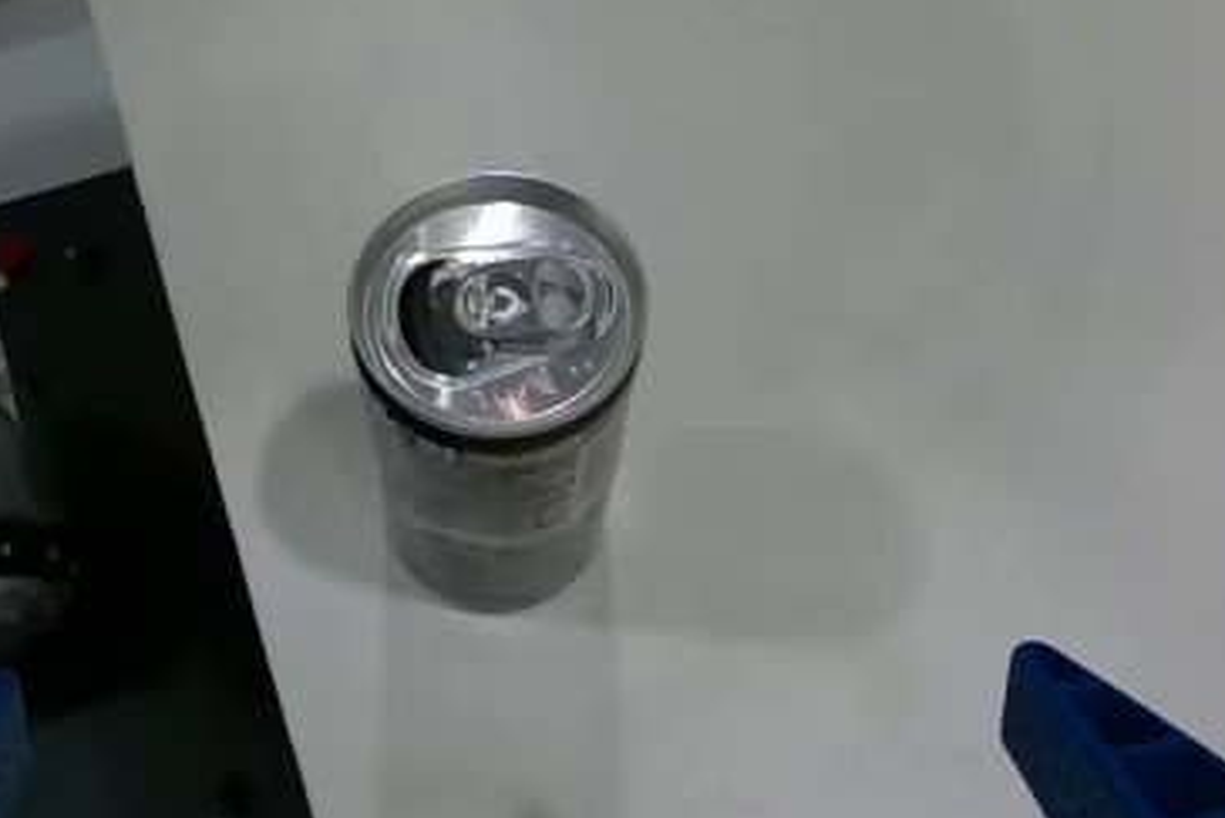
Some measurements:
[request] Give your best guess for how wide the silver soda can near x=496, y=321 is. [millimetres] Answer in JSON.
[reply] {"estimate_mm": 44}
